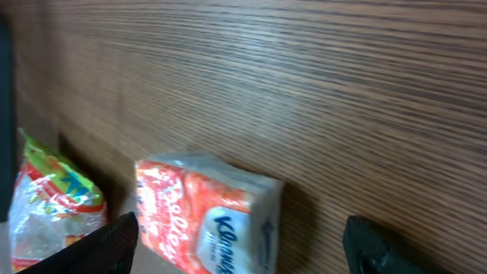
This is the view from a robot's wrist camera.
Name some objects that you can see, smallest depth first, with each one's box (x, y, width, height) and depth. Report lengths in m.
colorful plastic snack bag: [135, 152, 148, 122], 0.103 m
colorful plastic snack bag: [9, 135, 98, 137], 0.188 m

